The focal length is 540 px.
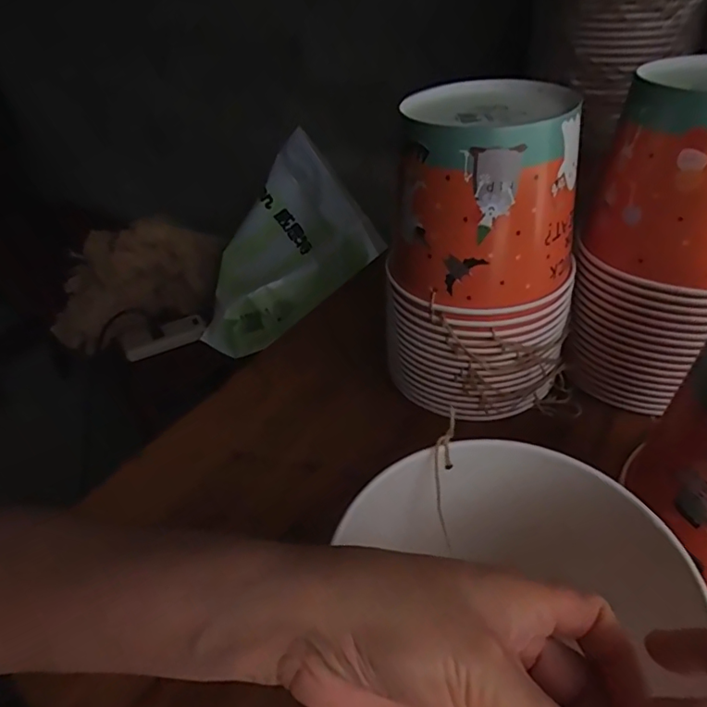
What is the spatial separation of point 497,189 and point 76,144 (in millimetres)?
1018

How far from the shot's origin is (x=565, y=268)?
1.383ft

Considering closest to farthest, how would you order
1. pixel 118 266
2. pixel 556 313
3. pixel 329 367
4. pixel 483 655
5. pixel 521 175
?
1. pixel 483 655
2. pixel 521 175
3. pixel 556 313
4. pixel 329 367
5. pixel 118 266

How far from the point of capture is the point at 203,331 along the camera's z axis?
3.082 ft

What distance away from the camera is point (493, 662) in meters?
0.166

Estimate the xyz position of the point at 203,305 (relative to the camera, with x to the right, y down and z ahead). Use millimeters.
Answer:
(-298, -95, 1063)

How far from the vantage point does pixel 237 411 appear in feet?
1.723

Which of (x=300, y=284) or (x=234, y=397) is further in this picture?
(x=300, y=284)

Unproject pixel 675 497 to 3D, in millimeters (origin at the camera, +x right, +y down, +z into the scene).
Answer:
(186, 83, 309)

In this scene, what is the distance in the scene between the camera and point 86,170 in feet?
3.975

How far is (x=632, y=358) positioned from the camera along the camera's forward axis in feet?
1.492

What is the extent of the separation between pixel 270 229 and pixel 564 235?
595 millimetres

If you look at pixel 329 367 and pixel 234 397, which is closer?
pixel 234 397

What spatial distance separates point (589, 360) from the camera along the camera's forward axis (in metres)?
0.476

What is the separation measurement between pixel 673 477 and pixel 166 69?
0.937 metres

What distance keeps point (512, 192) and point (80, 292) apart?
0.892 metres

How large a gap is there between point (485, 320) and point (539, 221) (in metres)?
0.083

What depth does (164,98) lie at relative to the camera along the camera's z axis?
99.7 cm

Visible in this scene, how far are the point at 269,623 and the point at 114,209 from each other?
1461mm

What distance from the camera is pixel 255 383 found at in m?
0.547

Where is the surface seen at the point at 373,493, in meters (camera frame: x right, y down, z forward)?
(0.010, 0.072, 0.276)

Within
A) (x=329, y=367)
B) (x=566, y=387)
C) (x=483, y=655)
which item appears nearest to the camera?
(x=483, y=655)
